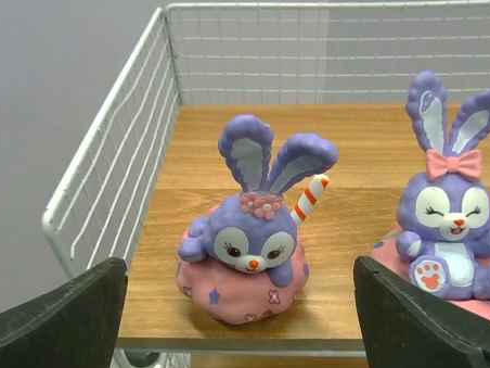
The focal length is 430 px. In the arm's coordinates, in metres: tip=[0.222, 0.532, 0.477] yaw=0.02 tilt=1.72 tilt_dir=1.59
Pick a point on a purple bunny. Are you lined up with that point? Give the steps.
Purple bunny: at (248, 235)
Going straight down, the gripper lands at: (238, 269)
Offset right in the picture: about 0.004 m
Offset up in the picture: about 0.007 m
Picture right, in the arm's axes = (cos(yaw), sin(yaw)) = (cos(0.02), sin(0.02)) = (1.000, 0.020)
Picture up, in the arm's axes = (-sin(yaw), cos(yaw)) = (-0.020, 1.000)
Move = offset right * picture right + offset up * picture up = 0.004 * (1.000, 0.020) + 0.007 * (-0.020, 1.000) = (0.004, 0.007) m
Target = tip + move = (0.222, 0.532) + (0.004, 0.007) = (0.226, 0.539) m
Length of the move = sqrt(0.004^2 + 0.007^2) = 0.008 m
Lined up (within 0.02 m)? 0.008 < 0.02, so yes
